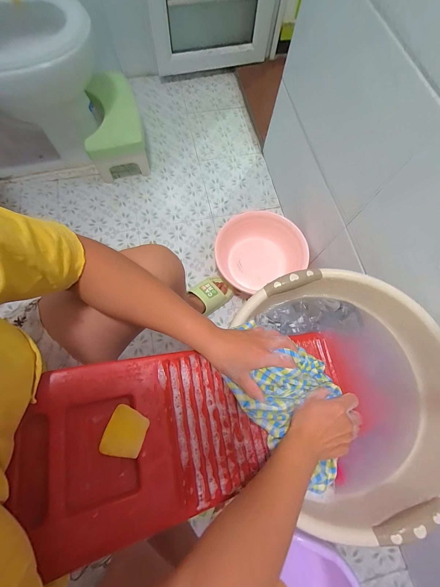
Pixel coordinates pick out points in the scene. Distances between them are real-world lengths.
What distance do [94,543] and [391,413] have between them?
50.4 cm

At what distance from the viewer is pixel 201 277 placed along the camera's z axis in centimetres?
92.9

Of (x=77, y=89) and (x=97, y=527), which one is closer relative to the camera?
(x=97, y=527)

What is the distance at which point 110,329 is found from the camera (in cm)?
39.1

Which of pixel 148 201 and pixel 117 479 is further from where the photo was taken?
pixel 148 201

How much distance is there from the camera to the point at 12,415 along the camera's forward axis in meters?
0.233

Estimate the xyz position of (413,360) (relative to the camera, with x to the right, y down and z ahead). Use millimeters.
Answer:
(375, 129, 470)

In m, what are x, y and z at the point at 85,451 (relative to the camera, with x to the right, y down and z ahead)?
(-0.158, 0.185, 0.285)

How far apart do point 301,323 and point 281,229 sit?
48.0 cm

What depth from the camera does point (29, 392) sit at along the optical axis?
0.835 feet

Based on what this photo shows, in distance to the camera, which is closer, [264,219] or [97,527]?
[97,527]

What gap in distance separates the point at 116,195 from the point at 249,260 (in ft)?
2.111

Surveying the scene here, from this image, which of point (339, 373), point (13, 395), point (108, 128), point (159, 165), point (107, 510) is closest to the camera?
point (13, 395)

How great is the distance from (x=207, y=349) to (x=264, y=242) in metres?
0.654

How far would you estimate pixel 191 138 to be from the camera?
3.821ft

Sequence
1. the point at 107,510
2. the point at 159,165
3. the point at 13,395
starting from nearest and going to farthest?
the point at 13,395
the point at 107,510
the point at 159,165

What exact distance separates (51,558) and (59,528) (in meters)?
0.021

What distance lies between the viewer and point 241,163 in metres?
1.111

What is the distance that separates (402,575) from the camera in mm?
680

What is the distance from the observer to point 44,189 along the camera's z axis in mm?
1078

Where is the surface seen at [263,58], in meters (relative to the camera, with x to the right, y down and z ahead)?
(0.218, -1.191, 1.232)

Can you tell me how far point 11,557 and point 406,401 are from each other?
0.589m

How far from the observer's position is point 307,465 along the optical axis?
315mm
